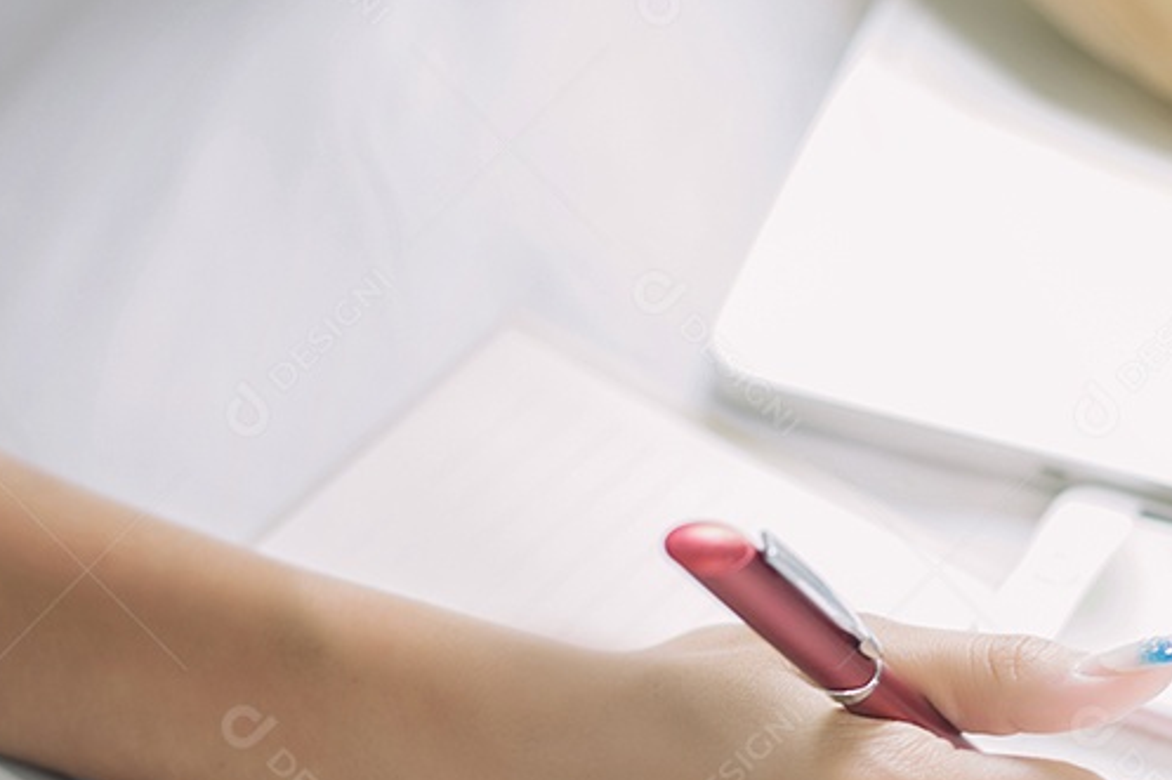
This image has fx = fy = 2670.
(1) Work out how far the red pen located at (x=805, y=623) is from the camera's viewpoint. (Unit: cm)
Solution: 48.2
(2) Tell me if the spot at pixel (x=795, y=418) is beyond 100 centimetres from the camera.
Solution: Nope.
(3) Which one is farther, camera-wise: the spot at pixel (x=663, y=340) or the spot at pixel (x=123, y=734)?
Solution: spot at pixel (x=663, y=340)
